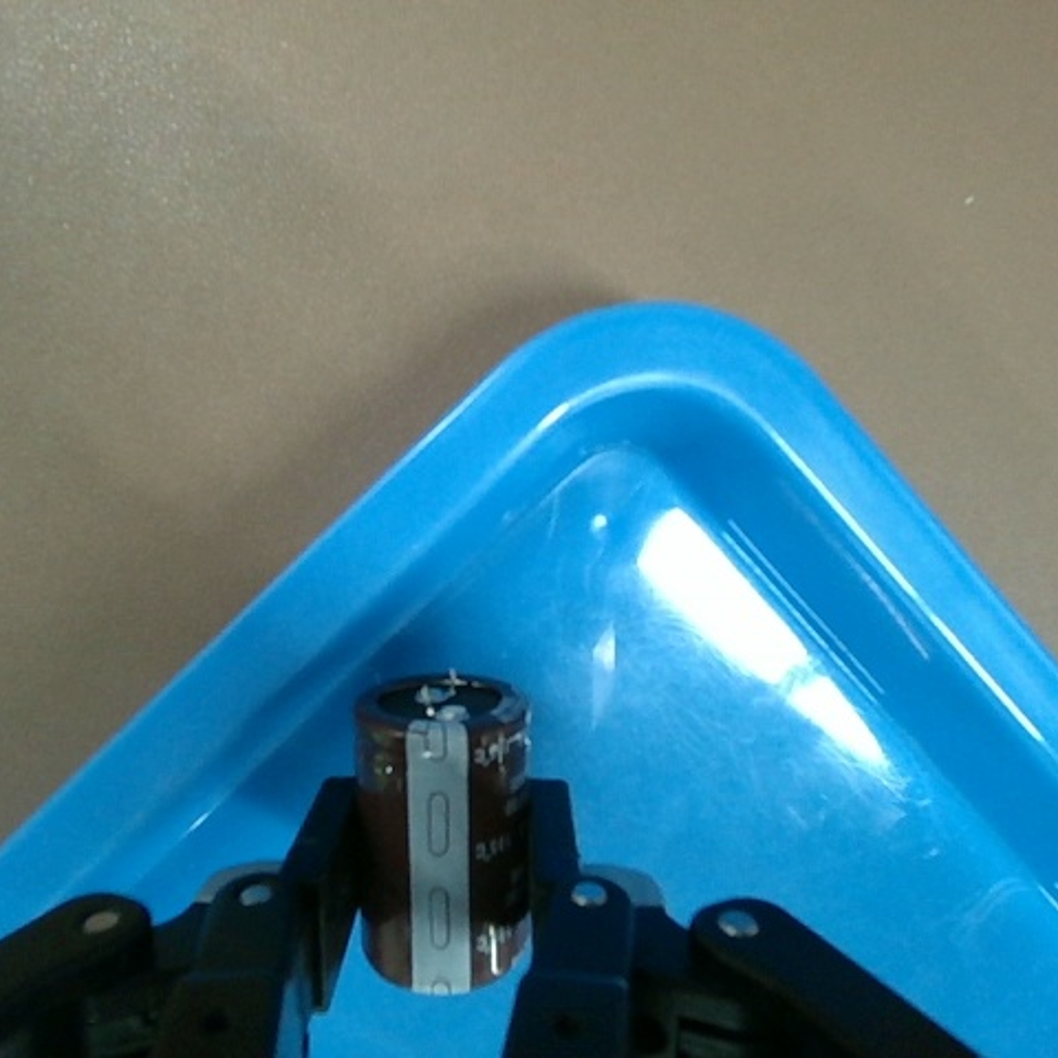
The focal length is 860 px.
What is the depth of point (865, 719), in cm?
17.6
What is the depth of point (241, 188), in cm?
15.6
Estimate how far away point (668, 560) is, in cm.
16.9
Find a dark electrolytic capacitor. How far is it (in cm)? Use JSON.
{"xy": [441, 739], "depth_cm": 13.0}
